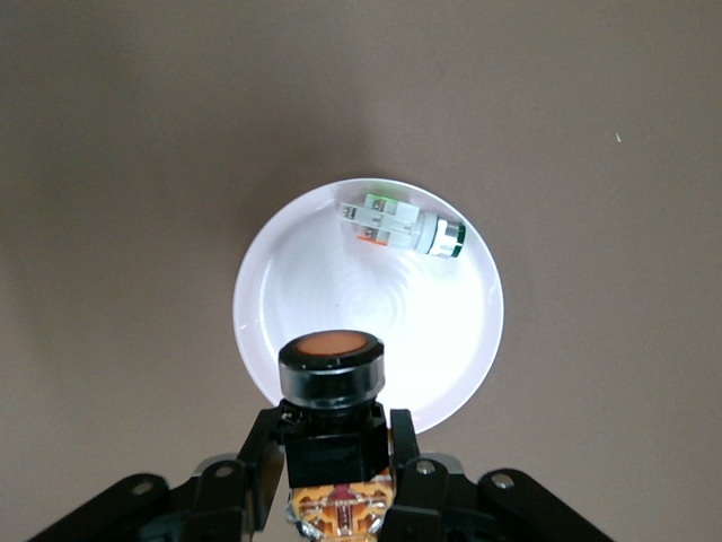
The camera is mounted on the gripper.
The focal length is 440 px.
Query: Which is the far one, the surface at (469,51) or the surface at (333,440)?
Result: the surface at (469,51)
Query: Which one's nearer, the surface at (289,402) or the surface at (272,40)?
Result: the surface at (289,402)
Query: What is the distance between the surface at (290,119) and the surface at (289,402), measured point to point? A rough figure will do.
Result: approx. 0.22 meters
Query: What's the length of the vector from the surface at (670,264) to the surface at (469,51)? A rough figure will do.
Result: approx. 0.21 meters
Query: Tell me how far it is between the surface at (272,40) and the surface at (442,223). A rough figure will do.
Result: approx. 0.17 meters
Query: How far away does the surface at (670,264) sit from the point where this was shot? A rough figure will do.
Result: approx. 0.31 meters
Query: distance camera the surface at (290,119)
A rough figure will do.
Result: approx. 0.30 meters
